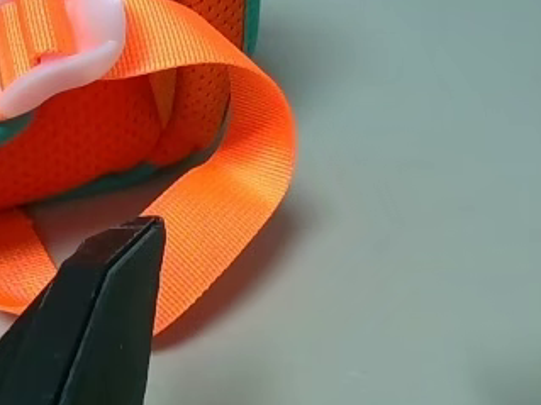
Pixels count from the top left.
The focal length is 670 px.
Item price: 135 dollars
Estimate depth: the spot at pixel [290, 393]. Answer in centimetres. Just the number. 16.2
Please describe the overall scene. An orange fabric item with mesh texture, green edging and a pale plastic buckle lies on a plain grey-green surface. A wide orange woven band curves out from it. A dark gripper finger extends into view from the lower left corner.
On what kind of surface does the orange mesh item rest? The orange mesh item rests on a plain, smooth grey-green surface.
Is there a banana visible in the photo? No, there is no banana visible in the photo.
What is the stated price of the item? 135 dollars
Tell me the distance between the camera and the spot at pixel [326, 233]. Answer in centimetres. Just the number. 21.5
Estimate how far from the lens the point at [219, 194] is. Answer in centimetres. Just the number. 19.1
